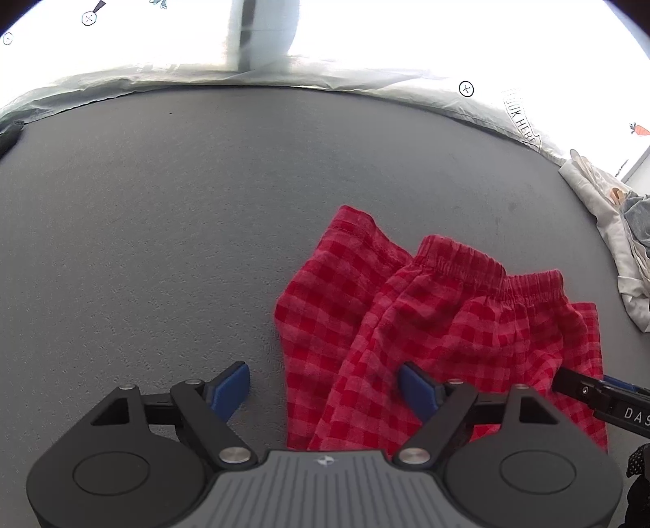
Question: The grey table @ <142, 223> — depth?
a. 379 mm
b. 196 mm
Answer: b

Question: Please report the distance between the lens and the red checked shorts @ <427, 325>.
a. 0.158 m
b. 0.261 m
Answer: a

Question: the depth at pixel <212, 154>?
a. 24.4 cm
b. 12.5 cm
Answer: a

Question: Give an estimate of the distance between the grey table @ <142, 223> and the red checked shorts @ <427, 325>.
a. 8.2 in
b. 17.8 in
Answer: a

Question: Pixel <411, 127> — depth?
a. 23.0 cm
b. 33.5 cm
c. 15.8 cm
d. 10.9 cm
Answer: b

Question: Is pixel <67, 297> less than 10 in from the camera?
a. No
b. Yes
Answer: b

